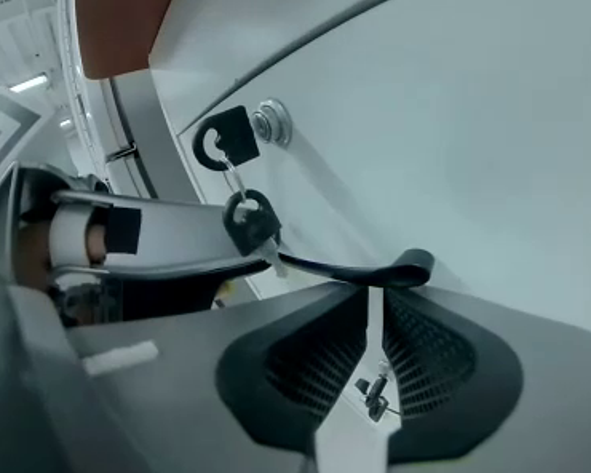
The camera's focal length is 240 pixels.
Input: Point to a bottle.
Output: I can't tell, because I don't see any bottle.
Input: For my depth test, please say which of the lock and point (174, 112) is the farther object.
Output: Point (174, 112) is further.
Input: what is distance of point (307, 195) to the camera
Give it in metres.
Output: It's 0.113 metres away.
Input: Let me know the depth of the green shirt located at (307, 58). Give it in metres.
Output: This image doesn't seem to have a green shirt in it.
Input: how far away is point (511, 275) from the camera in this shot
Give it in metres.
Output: I'd estimate 0.061 metres.
